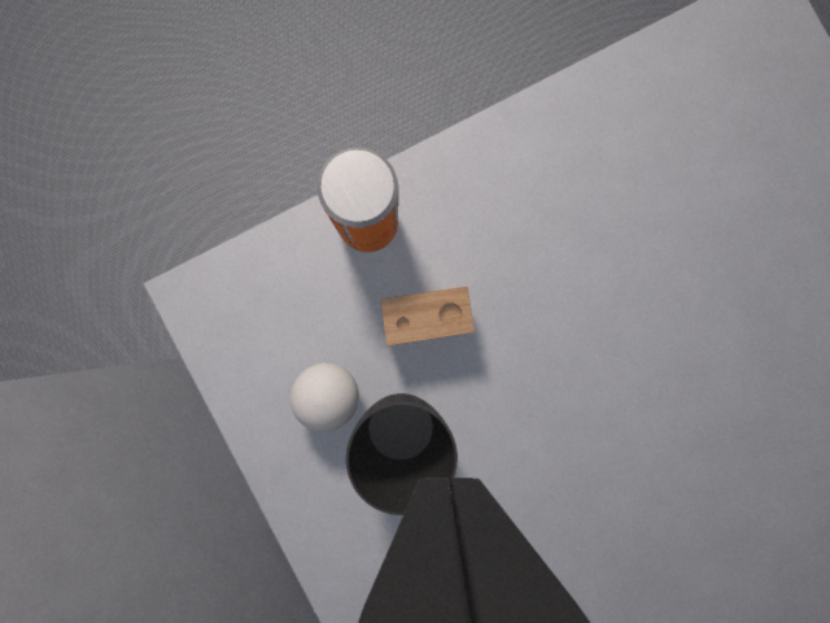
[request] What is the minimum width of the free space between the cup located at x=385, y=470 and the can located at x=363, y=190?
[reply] 14.4 cm
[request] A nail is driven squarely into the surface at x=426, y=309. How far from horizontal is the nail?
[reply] 90°
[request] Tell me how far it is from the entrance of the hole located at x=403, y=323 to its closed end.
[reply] 0.7 cm
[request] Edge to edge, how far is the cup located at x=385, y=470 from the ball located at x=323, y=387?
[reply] 1.0 cm
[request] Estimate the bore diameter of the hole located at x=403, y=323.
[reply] 1.3 cm
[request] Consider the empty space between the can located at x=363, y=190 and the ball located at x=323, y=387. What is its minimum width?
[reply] 12.0 cm
